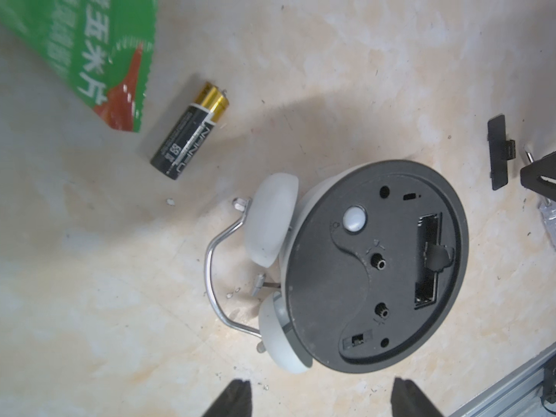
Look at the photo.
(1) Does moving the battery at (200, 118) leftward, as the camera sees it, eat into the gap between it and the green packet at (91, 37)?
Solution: Yes.
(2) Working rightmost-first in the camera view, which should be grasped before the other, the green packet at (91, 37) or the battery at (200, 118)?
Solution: The battery.
